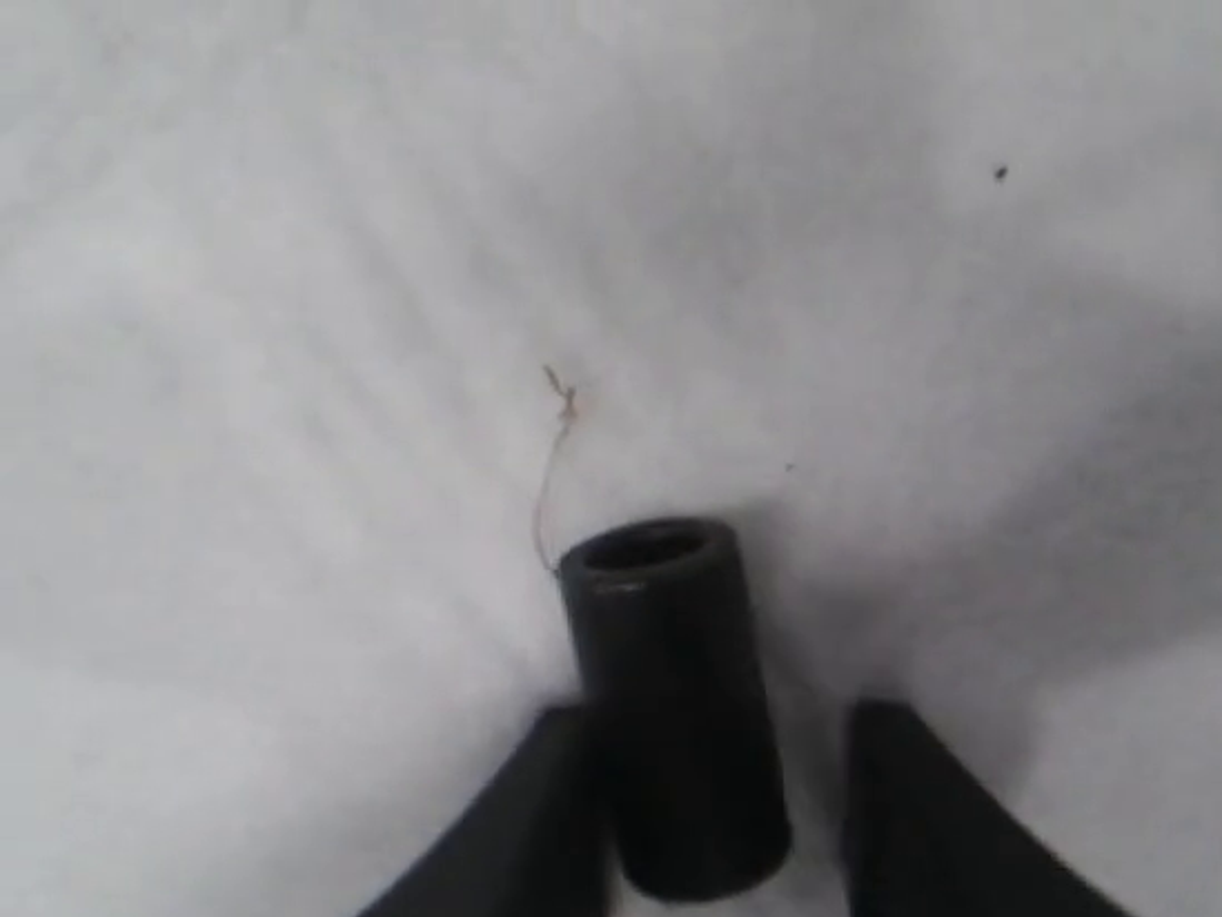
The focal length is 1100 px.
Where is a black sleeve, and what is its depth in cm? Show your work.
Pixel: (675, 704)
Endpoints: (641, 524), (721, 898)
Span in pixels = sqrt((721 - 641)**2 + (898 - 524)**2) = 382 px
Physical span ~ 3.7 cm
Depth = focal length * physical span / span in pixels = 1100 * 3.7 / 382 = 10.7 cm
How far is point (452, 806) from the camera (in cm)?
12.0
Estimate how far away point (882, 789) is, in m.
0.096
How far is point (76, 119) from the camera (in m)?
0.100
